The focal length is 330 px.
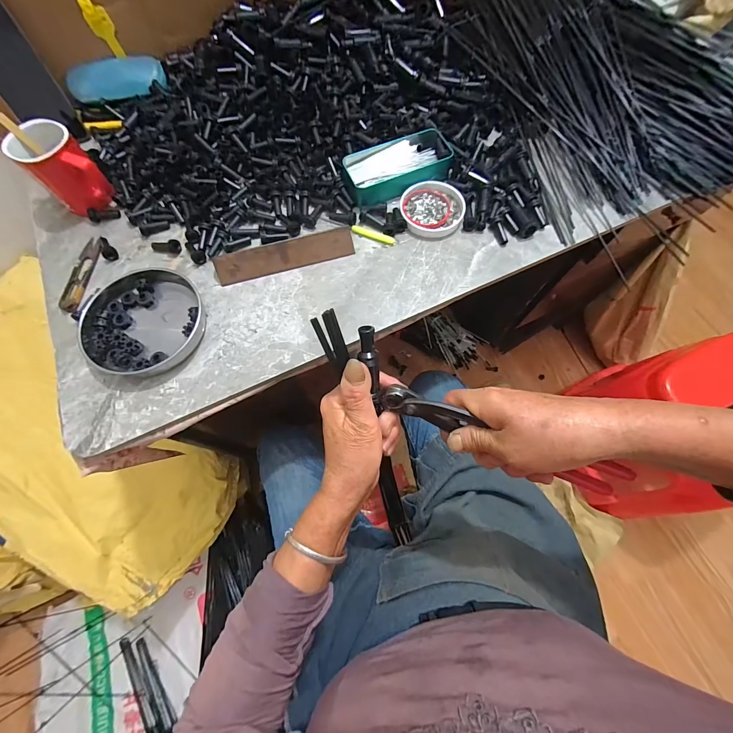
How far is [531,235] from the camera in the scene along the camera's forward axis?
45.7 cm

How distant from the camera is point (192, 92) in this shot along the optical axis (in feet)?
1.682

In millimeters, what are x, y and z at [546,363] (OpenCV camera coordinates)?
(684, -12, 1247)

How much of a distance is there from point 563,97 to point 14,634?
2.010m

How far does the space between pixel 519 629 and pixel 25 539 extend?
98.0 cm

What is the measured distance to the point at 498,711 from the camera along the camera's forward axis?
0.648 feet

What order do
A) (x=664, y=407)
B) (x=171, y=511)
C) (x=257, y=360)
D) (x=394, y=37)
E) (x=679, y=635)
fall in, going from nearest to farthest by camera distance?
(x=664, y=407) → (x=257, y=360) → (x=394, y=37) → (x=171, y=511) → (x=679, y=635)

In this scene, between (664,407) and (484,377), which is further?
(484,377)

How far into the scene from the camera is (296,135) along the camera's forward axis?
0.507 metres

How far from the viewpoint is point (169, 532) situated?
77.5 cm

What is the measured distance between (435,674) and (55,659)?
4.589 ft

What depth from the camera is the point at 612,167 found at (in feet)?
1.615

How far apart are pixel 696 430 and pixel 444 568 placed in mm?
283

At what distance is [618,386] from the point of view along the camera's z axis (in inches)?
32.71

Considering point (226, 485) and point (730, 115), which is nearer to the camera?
point (730, 115)

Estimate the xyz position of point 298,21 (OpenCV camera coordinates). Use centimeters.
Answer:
(-11.2, -57.1, 54.3)

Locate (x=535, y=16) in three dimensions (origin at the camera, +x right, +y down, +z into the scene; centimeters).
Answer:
(28.2, -58.4, 54.8)

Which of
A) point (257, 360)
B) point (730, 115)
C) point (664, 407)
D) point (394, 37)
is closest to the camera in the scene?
point (664, 407)

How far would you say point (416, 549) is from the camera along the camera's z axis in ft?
1.455

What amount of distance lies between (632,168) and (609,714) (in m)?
0.630

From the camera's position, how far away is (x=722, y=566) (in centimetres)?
106.7

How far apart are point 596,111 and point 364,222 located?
1.320 ft

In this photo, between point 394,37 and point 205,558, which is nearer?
point 394,37
